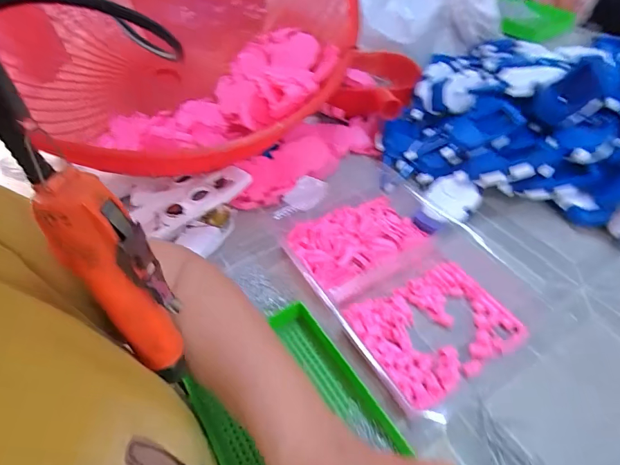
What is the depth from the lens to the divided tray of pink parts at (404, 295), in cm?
48.2
